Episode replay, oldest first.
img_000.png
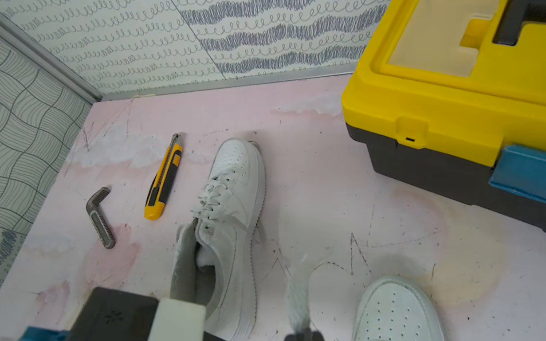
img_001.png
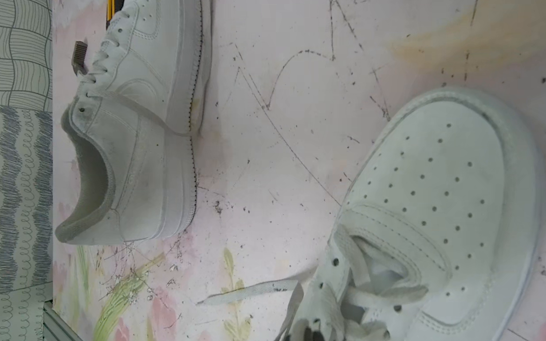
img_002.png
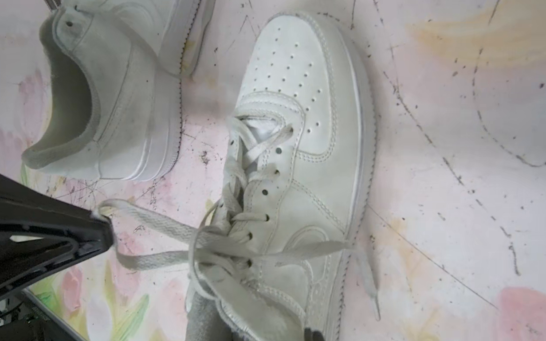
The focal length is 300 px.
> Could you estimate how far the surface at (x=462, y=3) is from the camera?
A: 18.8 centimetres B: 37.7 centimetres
A
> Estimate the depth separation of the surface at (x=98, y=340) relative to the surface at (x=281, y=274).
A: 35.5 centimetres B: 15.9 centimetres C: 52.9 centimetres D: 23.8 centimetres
D
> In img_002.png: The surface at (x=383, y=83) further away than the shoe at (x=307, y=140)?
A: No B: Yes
B
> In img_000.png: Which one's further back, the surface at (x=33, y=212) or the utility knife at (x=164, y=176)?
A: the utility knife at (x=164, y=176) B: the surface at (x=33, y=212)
B
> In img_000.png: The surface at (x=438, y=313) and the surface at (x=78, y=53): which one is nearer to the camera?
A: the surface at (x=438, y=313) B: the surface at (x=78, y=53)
A
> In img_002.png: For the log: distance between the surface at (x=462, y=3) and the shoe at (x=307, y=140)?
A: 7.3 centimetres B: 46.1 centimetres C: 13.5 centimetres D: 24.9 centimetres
C
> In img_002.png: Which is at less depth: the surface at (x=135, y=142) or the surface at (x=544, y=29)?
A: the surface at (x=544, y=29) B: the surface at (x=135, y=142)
A
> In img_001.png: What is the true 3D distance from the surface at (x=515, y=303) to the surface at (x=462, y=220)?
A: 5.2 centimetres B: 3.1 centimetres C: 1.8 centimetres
A
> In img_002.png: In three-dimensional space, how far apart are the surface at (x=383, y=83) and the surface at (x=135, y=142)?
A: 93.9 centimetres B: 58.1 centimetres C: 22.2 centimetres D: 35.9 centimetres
C
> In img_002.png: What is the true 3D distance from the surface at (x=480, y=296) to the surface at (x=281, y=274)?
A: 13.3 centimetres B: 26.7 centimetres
A
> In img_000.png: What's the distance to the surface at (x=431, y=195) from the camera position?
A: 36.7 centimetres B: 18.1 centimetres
A
